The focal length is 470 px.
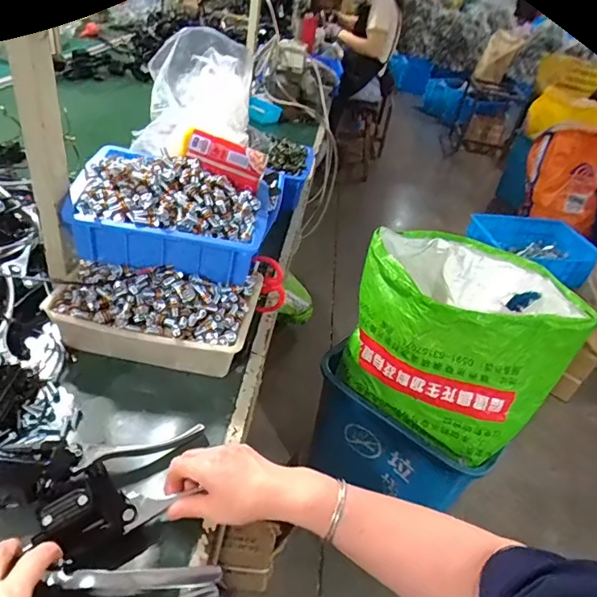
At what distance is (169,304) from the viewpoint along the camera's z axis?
1.901 ft

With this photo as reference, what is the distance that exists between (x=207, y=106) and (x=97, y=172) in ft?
0.77

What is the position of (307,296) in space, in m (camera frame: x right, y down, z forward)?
(0.033, -0.007, 1.689)

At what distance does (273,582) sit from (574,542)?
977 millimetres

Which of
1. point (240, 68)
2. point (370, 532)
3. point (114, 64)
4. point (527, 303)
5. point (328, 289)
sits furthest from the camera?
point (328, 289)

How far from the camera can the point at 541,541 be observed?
4.546 feet

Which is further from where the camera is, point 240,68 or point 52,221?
point 240,68

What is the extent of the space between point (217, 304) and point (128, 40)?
202.6cm

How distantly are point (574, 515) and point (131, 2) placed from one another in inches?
114.81

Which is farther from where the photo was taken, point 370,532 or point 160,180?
point 160,180

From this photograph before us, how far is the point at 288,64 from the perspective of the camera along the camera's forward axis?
1.61m

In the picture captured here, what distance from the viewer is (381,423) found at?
39.94 inches

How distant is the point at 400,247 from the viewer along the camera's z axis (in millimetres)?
995

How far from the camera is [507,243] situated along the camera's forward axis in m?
2.62

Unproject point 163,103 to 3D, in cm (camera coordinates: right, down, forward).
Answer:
(-22.0, -31.7, 76.3)

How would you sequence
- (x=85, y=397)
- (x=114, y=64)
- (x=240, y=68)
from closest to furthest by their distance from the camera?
(x=85, y=397) → (x=240, y=68) → (x=114, y=64)

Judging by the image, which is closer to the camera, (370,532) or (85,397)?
(370,532)

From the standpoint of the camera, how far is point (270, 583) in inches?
41.38

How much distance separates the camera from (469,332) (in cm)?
81.3

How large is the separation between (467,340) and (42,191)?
68.5cm

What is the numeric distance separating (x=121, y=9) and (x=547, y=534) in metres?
2.77

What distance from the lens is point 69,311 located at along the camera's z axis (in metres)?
0.58

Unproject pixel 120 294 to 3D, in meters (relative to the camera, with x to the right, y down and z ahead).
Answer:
(-0.218, -0.004, 0.573)
